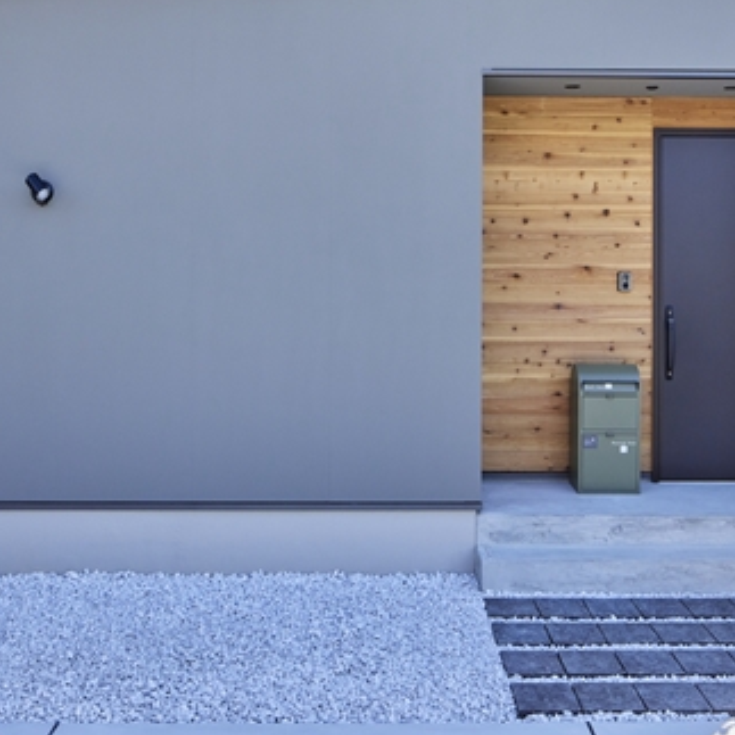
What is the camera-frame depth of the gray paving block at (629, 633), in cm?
432.6
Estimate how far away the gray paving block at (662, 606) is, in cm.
466.0
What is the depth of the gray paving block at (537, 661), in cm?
402.3
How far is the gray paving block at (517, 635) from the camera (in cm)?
431.6
